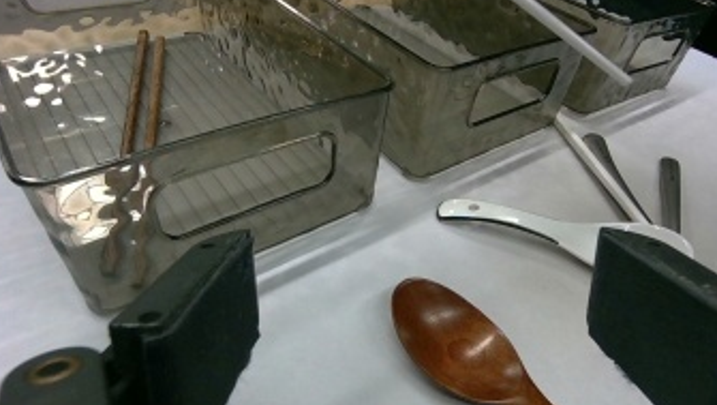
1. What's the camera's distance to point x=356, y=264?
23.8 centimetres.
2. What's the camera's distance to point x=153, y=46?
38.8 centimetres.
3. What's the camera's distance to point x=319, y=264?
23.6 centimetres.
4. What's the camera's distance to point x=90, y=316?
20.4 centimetres.
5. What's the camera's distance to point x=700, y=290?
6.9 centimetres.
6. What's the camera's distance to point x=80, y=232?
17.2 centimetres.
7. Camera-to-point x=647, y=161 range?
33.6 centimetres.
